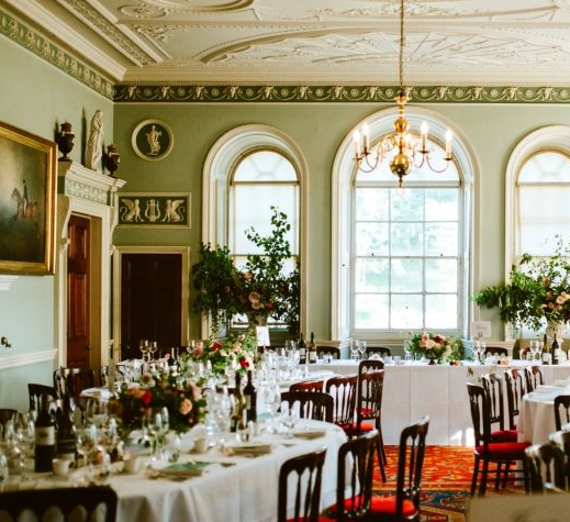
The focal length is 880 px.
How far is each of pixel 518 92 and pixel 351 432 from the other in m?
6.08

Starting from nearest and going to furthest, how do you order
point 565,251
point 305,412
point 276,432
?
point 276,432 < point 305,412 < point 565,251

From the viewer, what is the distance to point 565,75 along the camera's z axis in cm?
1180

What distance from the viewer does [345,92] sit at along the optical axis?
11994mm

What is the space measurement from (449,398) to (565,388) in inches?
87.6

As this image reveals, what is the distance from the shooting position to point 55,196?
30.7 feet

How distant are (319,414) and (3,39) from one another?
481 centimetres

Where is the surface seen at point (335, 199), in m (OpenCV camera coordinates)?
(0.68, -0.82, 11.89)

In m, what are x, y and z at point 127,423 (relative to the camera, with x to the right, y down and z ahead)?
(-0.87, 0.90, 4.83)

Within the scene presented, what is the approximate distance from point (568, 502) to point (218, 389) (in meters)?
4.50

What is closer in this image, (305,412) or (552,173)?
(305,412)

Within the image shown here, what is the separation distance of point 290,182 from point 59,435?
327 inches

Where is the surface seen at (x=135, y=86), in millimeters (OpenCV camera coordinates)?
(-2017, -2355, 11929)

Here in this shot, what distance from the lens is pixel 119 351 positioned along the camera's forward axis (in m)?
11.9

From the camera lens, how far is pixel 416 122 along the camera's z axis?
40.2 ft

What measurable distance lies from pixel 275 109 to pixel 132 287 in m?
3.11

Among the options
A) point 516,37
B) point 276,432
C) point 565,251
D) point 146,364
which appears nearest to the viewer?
point 276,432

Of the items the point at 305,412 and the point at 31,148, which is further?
the point at 31,148

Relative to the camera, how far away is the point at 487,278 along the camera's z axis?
38.9 ft

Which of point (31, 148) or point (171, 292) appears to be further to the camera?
point (171, 292)

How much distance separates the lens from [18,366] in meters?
8.68

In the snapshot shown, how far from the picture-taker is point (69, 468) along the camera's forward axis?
14.3 feet

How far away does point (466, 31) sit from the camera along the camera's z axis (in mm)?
9940
